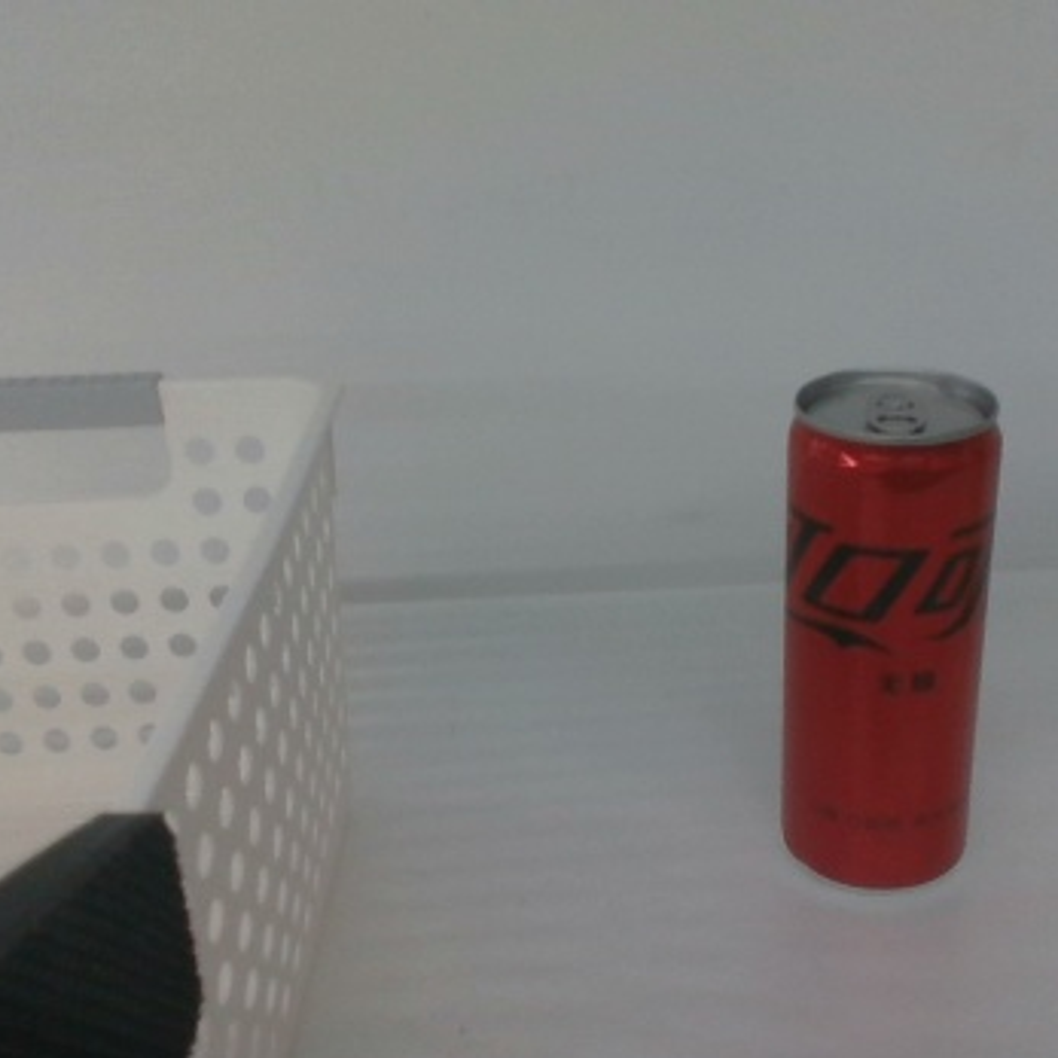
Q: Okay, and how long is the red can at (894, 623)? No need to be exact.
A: 15 centimetres
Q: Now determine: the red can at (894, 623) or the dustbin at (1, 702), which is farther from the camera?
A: the dustbin
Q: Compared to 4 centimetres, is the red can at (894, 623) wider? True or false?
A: true
